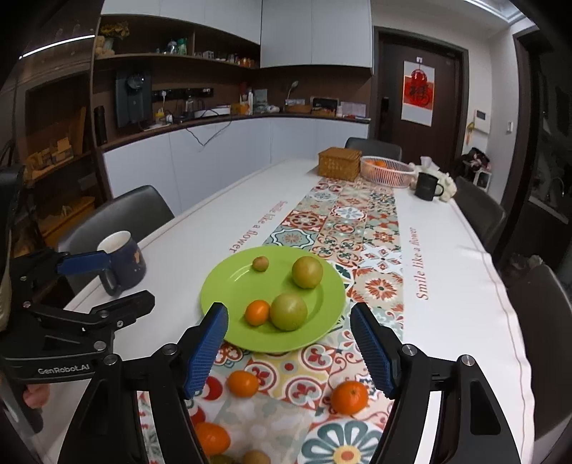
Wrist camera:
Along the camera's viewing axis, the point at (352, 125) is 63.0 inches out.
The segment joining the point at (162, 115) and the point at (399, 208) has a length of 57.7 inches.
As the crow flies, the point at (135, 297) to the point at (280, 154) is 80.6 inches.
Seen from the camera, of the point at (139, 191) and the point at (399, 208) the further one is the point at (399, 208).
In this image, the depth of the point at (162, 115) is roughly 42.6 inches.
